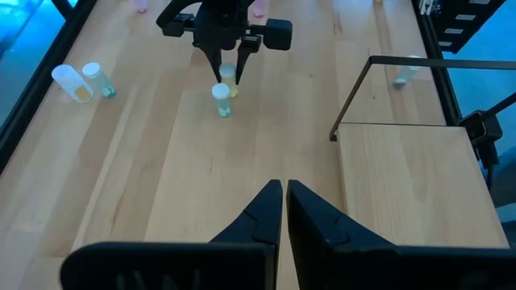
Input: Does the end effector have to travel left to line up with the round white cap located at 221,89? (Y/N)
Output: Y
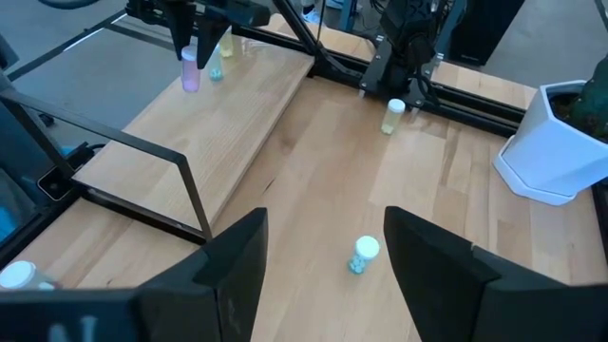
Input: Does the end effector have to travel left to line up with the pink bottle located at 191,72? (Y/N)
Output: Y
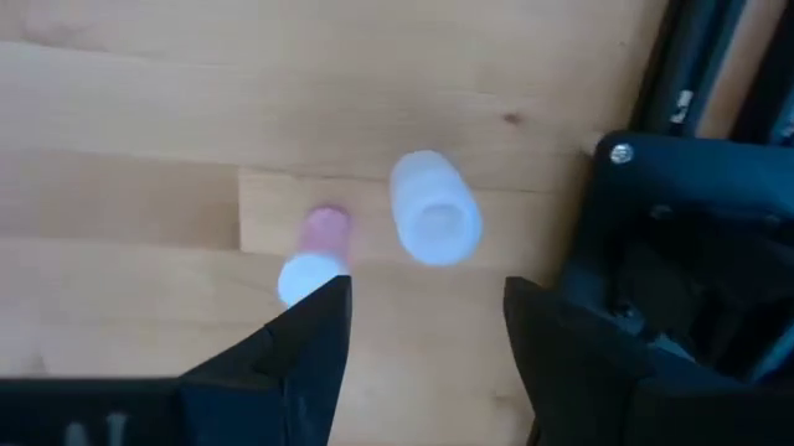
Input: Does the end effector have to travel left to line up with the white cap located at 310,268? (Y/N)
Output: Y
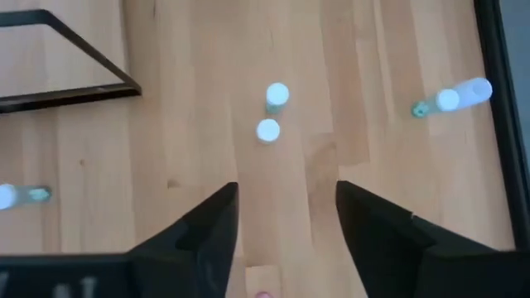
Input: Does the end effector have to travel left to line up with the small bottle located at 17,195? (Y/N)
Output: Y
